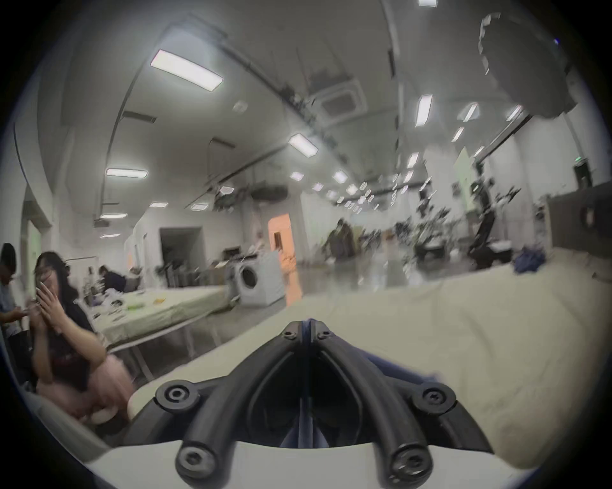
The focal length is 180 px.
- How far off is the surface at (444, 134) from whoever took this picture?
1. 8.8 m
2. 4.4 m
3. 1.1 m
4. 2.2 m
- 2. 4.4 m
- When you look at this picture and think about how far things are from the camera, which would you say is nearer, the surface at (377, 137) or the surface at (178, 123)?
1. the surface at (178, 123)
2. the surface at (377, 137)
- 1. the surface at (178, 123)
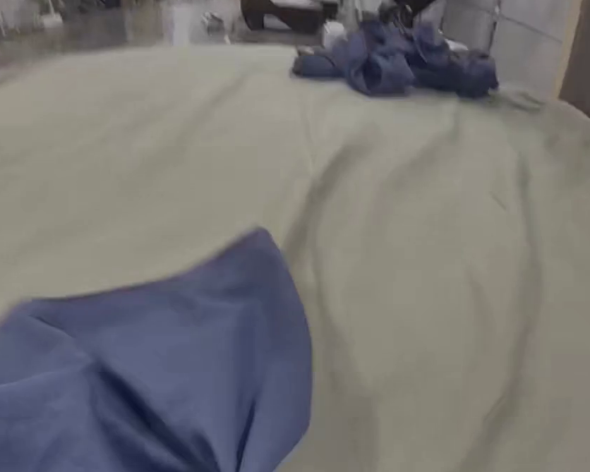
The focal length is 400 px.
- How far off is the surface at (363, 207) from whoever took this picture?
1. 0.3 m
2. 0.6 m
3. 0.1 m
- 1. 0.3 m
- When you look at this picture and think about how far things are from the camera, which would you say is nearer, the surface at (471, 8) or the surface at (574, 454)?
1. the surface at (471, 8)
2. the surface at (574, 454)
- 2. the surface at (574, 454)
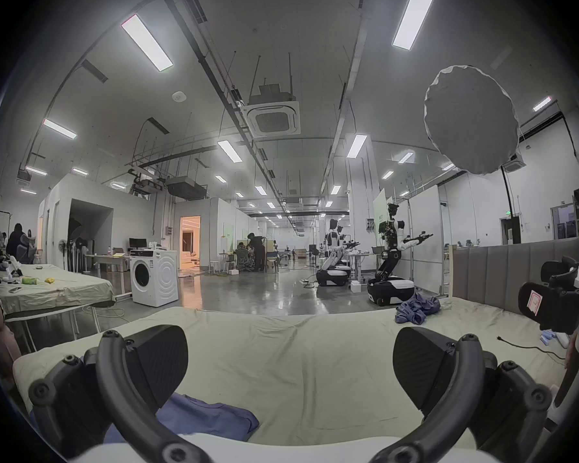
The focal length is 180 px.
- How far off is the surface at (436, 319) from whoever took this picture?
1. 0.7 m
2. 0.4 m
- 1. 0.7 m
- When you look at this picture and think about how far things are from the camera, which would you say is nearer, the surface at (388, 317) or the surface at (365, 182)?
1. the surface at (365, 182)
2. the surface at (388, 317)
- 2. the surface at (388, 317)
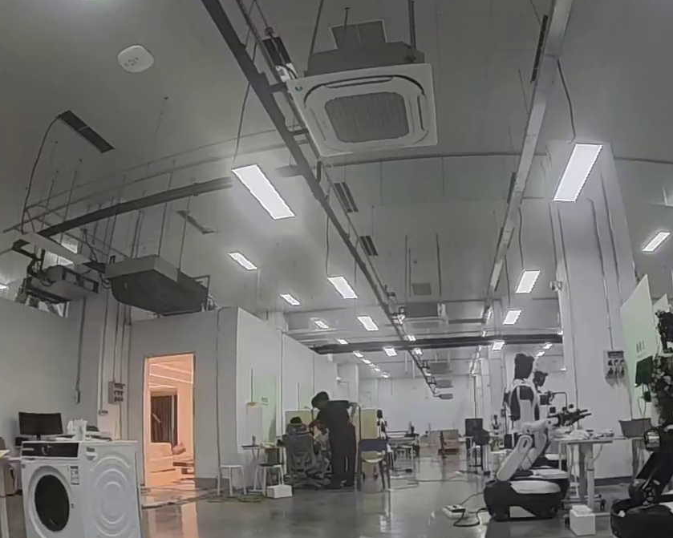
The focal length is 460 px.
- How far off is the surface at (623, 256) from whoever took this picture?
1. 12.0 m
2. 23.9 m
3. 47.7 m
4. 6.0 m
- 4. 6.0 m
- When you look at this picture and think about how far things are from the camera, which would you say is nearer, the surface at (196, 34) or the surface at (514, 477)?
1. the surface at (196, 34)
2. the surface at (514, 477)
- 2. the surface at (514, 477)
